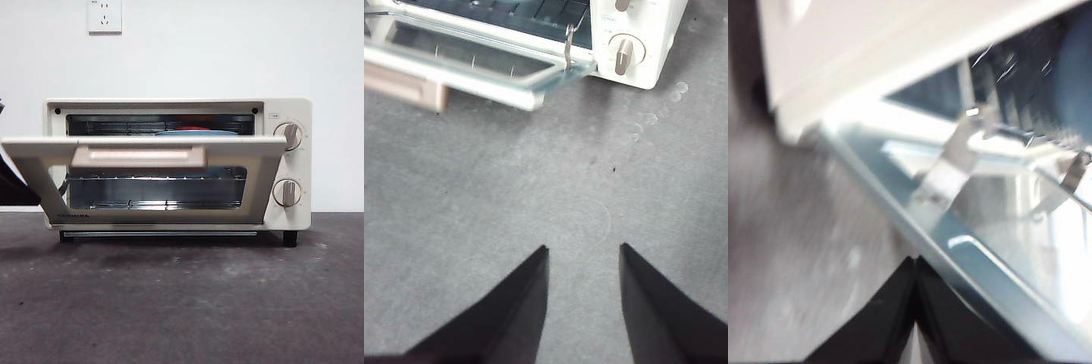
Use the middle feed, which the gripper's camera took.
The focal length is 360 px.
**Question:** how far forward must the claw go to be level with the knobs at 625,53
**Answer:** Roughly 24.7 cm.

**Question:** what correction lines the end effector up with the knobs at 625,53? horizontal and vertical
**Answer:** Move the gripper 3.9 cm right and 5.0 cm up.

